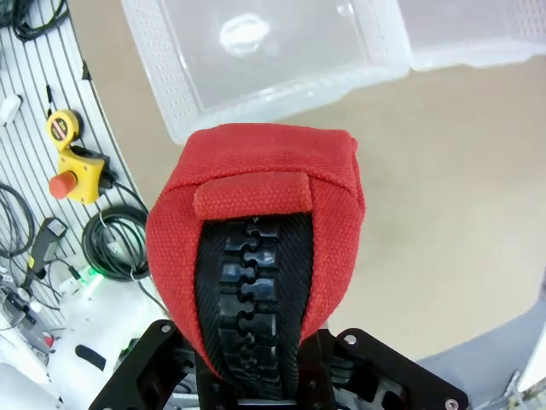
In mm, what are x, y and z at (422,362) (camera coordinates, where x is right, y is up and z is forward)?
(1064, -1086, 1848)

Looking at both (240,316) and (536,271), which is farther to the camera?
(536,271)

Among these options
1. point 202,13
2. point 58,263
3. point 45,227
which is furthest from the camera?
point 58,263

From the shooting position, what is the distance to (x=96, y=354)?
1.369 feet

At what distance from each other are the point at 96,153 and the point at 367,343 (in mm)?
518

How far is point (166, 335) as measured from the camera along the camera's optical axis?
9.7cm

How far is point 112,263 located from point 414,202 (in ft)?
1.71

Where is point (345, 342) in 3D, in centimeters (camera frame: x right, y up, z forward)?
(2.5, -4.5, 9.7)

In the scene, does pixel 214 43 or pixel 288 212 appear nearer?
pixel 288 212

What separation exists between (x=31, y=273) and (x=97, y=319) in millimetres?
264

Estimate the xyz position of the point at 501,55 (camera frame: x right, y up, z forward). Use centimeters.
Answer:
(21.7, 14.6, 21.1)

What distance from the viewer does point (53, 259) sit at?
21.34 inches

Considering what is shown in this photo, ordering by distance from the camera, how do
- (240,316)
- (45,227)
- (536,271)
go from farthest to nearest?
(45,227) > (536,271) > (240,316)

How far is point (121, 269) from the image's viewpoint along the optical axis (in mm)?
527

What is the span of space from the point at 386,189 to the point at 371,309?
7.49 inches

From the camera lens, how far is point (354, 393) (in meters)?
0.10

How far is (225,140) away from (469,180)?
1.191 feet

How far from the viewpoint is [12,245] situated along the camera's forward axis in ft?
1.78

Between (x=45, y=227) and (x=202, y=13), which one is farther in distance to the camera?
(x=45, y=227)

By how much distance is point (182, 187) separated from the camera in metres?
0.08

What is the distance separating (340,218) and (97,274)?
58.9 centimetres

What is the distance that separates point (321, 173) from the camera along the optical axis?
3.19 inches

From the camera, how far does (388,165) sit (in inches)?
13.31
